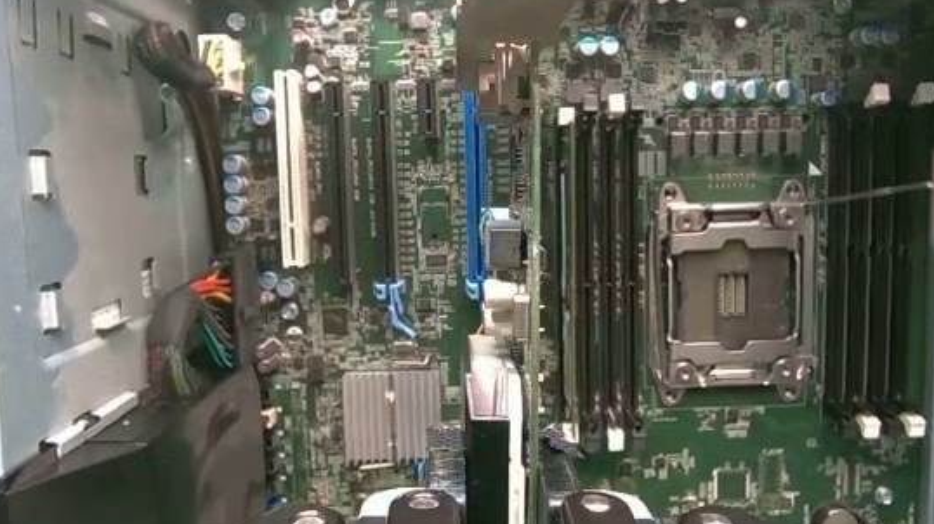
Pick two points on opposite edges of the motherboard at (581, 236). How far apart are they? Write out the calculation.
True span ≈ 31.9 cm
Edge pixels: (227, 228), (926, 244)
Span in pixels = √((926 - 227)² + (244 - 228)²) = 699 px
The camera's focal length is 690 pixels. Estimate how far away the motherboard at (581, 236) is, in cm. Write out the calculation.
Depth = focal length × true span / span in pixels = 690 × 31.9 / 699 = 31.5 cm
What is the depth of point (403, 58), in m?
0.307
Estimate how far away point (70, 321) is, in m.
0.205
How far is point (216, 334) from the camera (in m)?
0.282
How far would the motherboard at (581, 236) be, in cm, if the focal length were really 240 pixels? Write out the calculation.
Depth = focal length × true span / span in pixels = 240 × 31.9 / 699 = 11.0 cm
